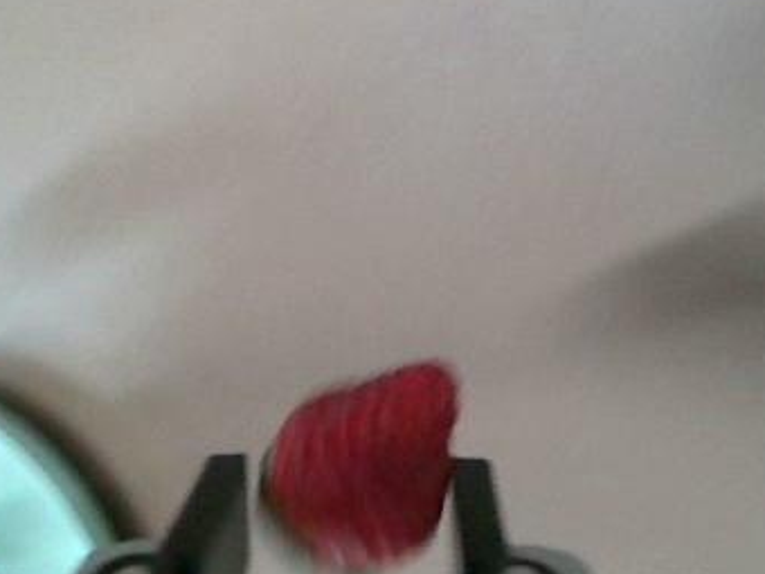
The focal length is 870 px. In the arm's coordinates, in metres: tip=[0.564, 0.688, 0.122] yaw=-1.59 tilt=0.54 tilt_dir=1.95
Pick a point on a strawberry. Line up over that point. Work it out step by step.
Strawberry: pixel (361, 467)
Where the gripper would land: (560, 278)
Gap right in the image ~ 0.011 m (measured in the arm's xy plane; from this camera angle, the point appears left of the landing spot)
Gap up in the image ~ 0.020 m (measured in the arm's xy plane; from this camera angle, the point appears below the landing spot)
Image right, in the arm's axes = (cos(yaw), sin(yaw)) = (cos(-1.59), sin(-1.59)) = (-0.019, -1.000)
Image up, in the arm's axes = (-sin(yaw), cos(yaw)) = (1.000, -0.019)
Move = gap right * image right + gap up * image up = 0.011 * (-0.019, -1.000) + 0.020 * (1.000, -0.019) = (0.020, -0.011) m
Target = tip + move = (0.564, 0.688) + (0.020, -0.011) = (0.584, 0.677) m
Distance to move = sqrt(0.020**2 + (-0.011)**2) = 0.023 m
Already lined up (within 0.02 m)? 0.023 >= 0.02, so no
